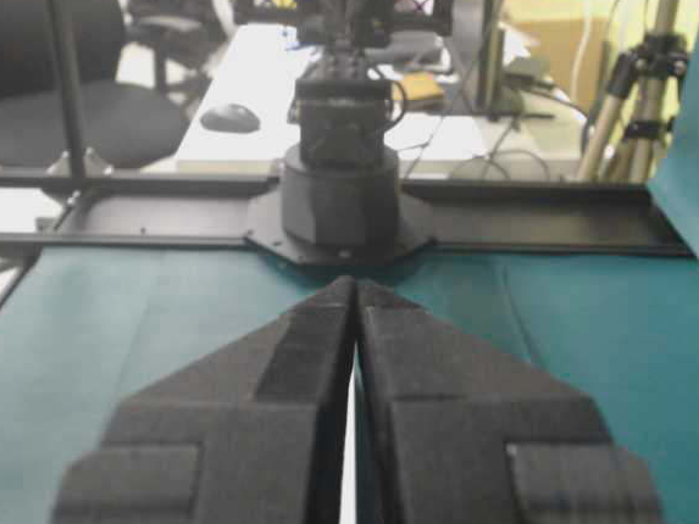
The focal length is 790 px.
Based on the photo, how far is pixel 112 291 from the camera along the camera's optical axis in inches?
24.60

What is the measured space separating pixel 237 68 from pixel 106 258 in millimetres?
780

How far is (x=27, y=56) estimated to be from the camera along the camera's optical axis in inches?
71.63

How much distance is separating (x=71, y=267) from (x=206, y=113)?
21.25 inches

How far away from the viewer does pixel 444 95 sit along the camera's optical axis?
1303 millimetres

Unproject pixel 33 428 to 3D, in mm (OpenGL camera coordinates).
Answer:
(-194, -102, -486)

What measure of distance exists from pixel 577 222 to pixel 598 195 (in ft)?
0.207

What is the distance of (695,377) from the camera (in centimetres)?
54.3

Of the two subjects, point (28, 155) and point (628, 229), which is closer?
point (628, 229)

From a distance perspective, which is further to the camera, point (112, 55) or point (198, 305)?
point (112, 55)

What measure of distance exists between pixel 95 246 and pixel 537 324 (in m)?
0.376

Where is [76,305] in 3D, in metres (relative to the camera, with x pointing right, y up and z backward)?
(-0.209, -0.033, -0.607)

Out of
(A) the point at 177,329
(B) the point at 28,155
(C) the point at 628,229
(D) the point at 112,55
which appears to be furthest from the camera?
(D) the point at 112,55

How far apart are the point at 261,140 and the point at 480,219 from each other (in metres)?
0.439

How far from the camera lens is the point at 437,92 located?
4.235 ft

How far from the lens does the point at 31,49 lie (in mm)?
1817

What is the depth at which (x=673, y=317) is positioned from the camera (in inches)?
23.95

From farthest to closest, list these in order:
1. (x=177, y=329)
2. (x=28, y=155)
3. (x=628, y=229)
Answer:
(x=28, y=155), (x=628, y=229), (x=177, y=329)

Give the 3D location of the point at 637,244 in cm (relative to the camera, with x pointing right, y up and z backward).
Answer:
(25.9, 1.6, -71.4)

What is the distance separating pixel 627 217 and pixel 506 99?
0.621 meters

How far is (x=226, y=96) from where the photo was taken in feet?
4.075

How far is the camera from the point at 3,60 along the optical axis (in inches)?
70.40
